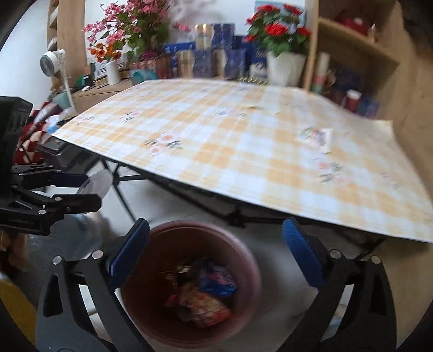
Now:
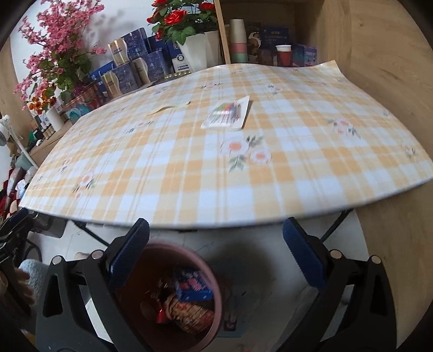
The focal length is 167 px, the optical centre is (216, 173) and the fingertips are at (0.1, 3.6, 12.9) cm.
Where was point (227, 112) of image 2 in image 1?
[314, 135]
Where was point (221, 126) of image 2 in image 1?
[312, 145]
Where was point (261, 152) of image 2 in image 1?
[342, 178]
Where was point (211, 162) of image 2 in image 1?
[307, 170]
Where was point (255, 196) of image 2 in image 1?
[338, 207]
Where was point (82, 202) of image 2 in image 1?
[161, 158]
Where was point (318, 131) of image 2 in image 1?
[376, 177]
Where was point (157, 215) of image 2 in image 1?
[264, 198]
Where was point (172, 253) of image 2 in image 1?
[216, 241]
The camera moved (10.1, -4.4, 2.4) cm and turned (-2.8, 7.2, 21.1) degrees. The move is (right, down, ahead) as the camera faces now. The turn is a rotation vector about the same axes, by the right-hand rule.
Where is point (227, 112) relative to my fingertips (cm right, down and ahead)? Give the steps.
In image 1: (314, 135)
Lens distortion: too large to triangulate
Estimated depth ≈ 27.2 cm
Right of the camera ≈ 1.8 cm
Down from the camera ≈ -10.5 cm
From the fingertips = (right, down, depth) - fingertips = (1.8, -10.5, 27.2) - (0.1, 3.6, 12.9) = (1.7, -14.1, 14.3) cm
Would closing now pinch that exact spot? no
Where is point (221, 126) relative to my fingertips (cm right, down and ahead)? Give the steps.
In image 1: (312, 145)
Lens distortion: too large to triangulate
Estimated depth ≈ 25.9 cm
Right of the camera ≈ 0.8 cm
Down from the camera ≈ -7.5 cm
From the fingertips = (right, down, depth) - fingertips = (0.8, -7.5, 25.9) - (0.1, 3.6, 12.9) = (0.7, -11.1, 13.0) cm
Would closing now pinch that exact spot? no
